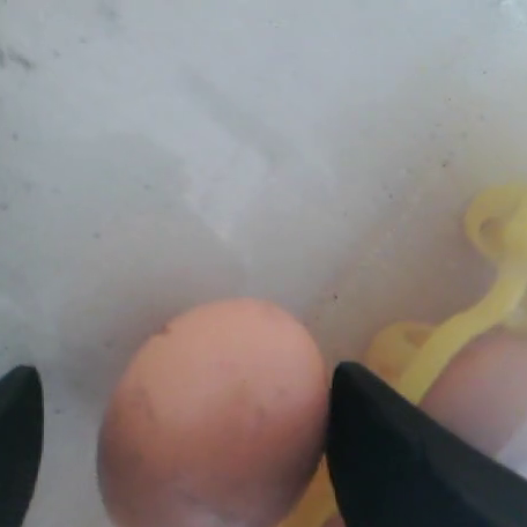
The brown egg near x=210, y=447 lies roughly 2 cm from the fingertips.
